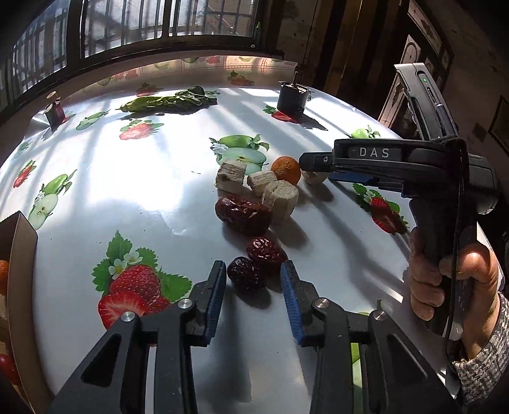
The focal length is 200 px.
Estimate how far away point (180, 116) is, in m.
0.286
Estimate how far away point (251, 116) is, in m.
0.315
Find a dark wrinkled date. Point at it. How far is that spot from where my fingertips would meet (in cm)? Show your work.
Where the fingertips would meet: pixel (253, 265), depth ~ 13.1 cm
Dark wrinkled date: pixel (248, 217), depth ~ 13.9 cm
Ahead = object depth - fingertip depth = 13.9 - 13.1 = 0.8 cm
Right of the fingertips ~ -0.4 cm
Down from the fingertips ~ -3.3 cm
Total distance = sqrt(ahead**2 + right**2 + down**2) = sqrt(0.8**2 + (-0.4)**2 + (-3.3)**2) = 3.4 cm
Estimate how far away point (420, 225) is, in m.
0.105
